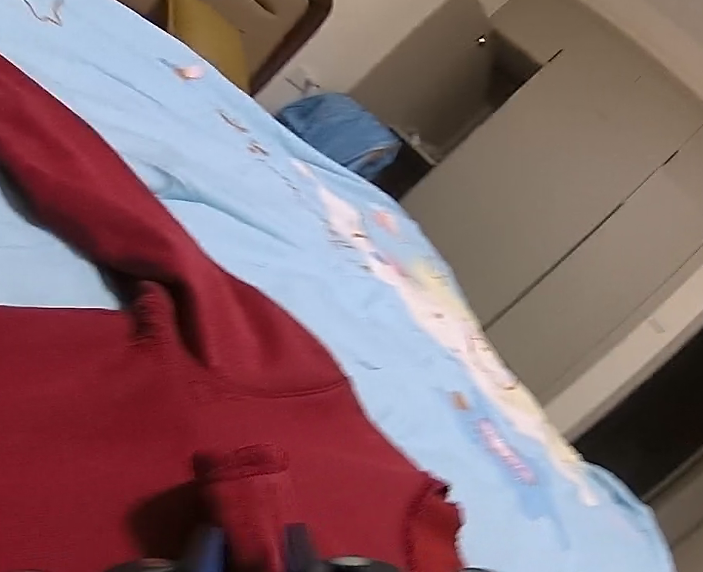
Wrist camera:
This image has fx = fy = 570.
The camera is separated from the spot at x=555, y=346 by 264.4 cm.
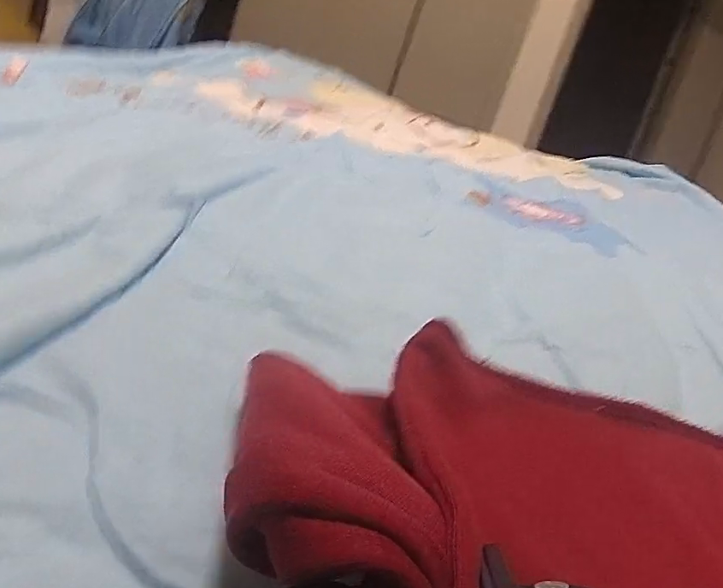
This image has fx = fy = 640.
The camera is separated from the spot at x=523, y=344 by 41.4 cm.
